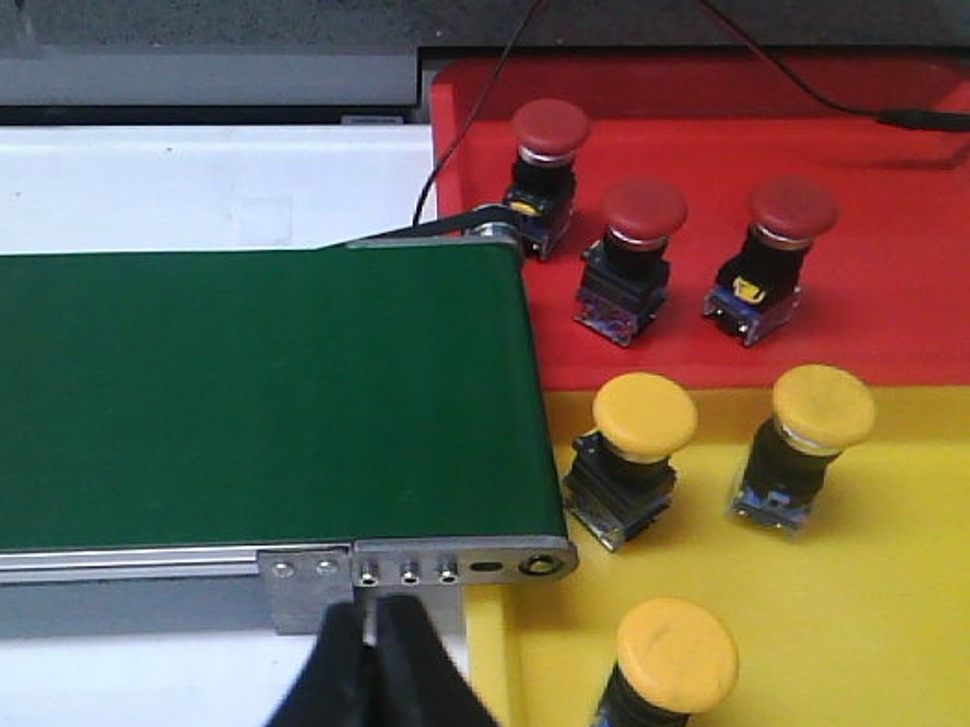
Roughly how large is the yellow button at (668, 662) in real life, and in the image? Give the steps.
Physical size ≈ 3.5 cm
Opposite edges: (638, 693), (714, 617)
Size in pixels = sqrt((714 - 638)^2 + (693 - 617)^2) = 107 px
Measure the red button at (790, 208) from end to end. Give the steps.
Physical size ≈ 3.7 cm
Opposite edges: (750, 208), (837, 208)
Size in pixels = 837 - 750 = 87 px
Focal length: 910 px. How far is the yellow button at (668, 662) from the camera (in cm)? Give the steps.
Distance from the camera = focal length * physical size / size in pixels = 910 * 3.5 / 107 = 29.8 cm
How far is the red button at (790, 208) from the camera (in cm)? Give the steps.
Distance from the camera = focal length * physical size / size in pixels = 910 * 3.7 / 87 = 38.7 cm
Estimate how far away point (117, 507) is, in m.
0.328
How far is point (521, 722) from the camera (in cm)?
34.0
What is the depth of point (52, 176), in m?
0.551
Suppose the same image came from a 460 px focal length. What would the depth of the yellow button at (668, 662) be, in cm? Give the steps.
Distance from the camera = focal length * physical size / size in pixels = 460 * 3.5 / 107 = 15.0 cm
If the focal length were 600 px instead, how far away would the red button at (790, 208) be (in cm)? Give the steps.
Distance from the camera = focal length * physical size / size in pixels = 600 * 3.7 / 87 = 25.5 cm
